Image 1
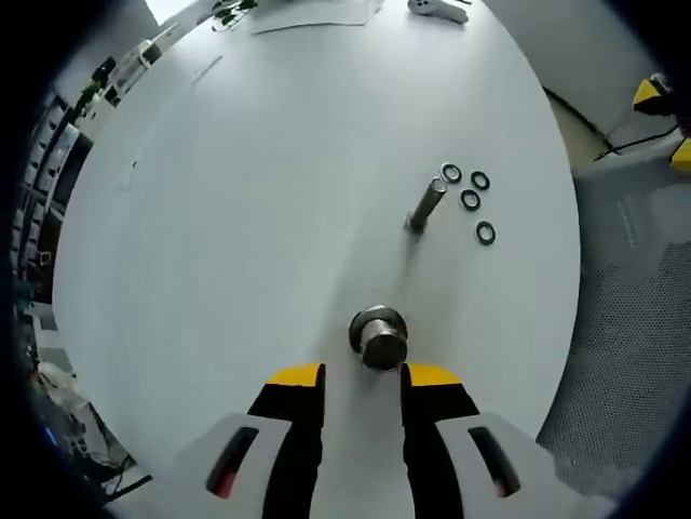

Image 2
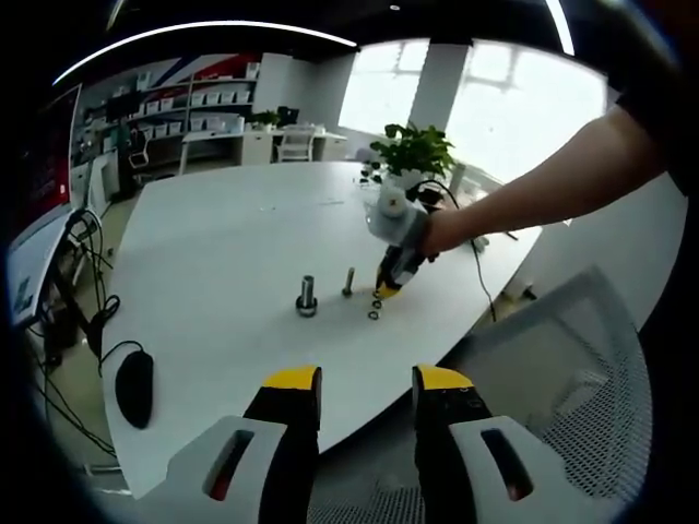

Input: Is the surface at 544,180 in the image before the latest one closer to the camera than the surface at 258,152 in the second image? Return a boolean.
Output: True
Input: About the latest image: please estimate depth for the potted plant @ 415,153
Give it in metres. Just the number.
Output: 0.983
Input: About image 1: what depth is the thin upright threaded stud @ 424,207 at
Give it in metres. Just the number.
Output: 0.127
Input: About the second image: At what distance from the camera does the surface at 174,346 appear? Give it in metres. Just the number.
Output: 0.242
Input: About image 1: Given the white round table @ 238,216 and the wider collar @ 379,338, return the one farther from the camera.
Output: white round table
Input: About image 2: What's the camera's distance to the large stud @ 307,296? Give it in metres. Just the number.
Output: 0.347
